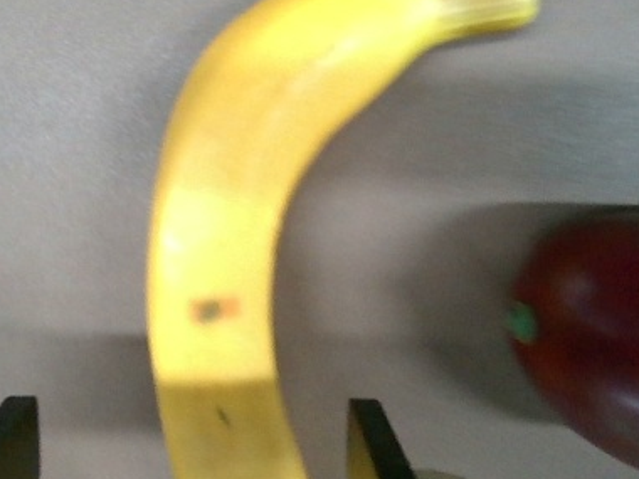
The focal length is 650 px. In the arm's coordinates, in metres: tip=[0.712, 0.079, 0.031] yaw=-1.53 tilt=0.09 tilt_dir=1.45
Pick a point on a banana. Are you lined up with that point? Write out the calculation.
Banana: at (229, 242)
Where the gripper would land: (191, 445)
Error right in the image ~ 0.010 m
Error up in the image ~ 0.053 m
Image right, in the arm's axes = (cos(yaw), sin(yaw)) = (cos(-1.53), sin(-1.53)) = (0.041, -0.999)
Image up, in the arm's axes = (-sin(yaw), cos(yaw)) = (0.999, 0.041)
Move = error right * image right + error up * image up = 0.010 * (0.041, -0.999) + 0.053 * (0.999, 0.041) = (0.053, -0.008) m
Goal = tip + move = (0.712, 0.079) + (0.053, -0.008) = (0.765, 0.071) m
Length of the move = sqrt(0.053**2 + (-0.008)**2) = 0.054 m
Lined up (within 0.02 m)? 0.054 >= 0.02, so no
